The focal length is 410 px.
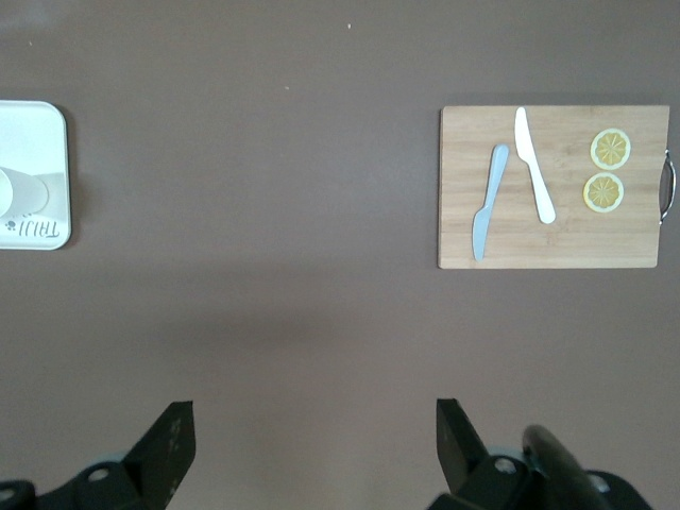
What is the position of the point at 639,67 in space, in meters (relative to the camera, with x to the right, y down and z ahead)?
(0.439, -0.280, 0.603)

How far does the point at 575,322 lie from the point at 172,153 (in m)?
0.676

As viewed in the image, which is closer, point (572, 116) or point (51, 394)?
point (572, 116)

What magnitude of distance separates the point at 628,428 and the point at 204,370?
691mm

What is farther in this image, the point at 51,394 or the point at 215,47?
the point at 51,394

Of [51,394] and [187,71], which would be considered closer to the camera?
[187,71]

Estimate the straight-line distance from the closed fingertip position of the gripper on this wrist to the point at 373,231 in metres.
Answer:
0.481

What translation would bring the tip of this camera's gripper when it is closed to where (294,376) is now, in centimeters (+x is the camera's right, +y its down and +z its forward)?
(-6.5, 13.1, 49.0)

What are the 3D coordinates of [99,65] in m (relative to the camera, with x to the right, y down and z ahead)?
(-0.362, -0.285, 0.607)

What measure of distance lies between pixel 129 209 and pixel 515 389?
0.670 m

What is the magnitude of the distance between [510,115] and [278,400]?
1.845ft

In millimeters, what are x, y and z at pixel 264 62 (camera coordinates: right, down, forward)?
(-116, -288, 605)

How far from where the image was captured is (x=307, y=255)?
0.635 meters

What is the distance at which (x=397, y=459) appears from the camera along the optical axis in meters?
0.667

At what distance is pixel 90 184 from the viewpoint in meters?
0.625

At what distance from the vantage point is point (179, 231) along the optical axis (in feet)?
2.071

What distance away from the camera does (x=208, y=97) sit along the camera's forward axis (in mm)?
611

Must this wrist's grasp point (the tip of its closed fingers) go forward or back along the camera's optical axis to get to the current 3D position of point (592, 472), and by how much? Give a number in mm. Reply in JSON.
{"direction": "back", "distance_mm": 61}

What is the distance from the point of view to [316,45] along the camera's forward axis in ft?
1.976

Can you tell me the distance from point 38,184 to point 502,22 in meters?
0.730

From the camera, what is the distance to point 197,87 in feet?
1.999

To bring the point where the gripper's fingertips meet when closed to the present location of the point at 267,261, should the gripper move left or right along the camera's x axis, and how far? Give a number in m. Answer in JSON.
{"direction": "left", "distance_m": 0.105}

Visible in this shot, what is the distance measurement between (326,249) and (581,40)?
0.487 meters

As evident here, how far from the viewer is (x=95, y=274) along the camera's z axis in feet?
2.095

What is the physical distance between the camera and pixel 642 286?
25.05 inches
